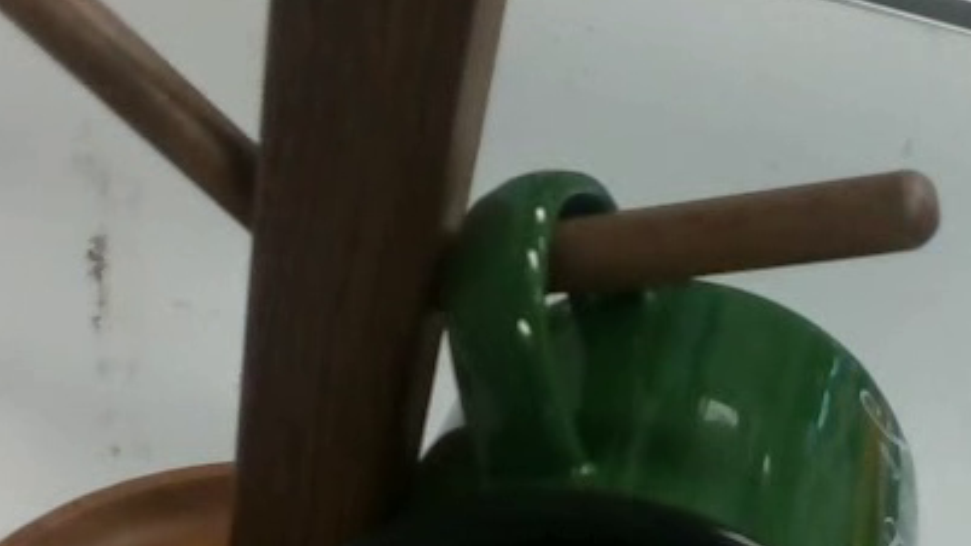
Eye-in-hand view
Query: From the image, estimate how long the low peg really is. Round it.
Result: 5 cm.
Query: Distance of the green mug from the lens? Round it.
Result: 20 cm.
Query: Camera-to-wooden mug tree range? Round it.
Result: 18 cm.
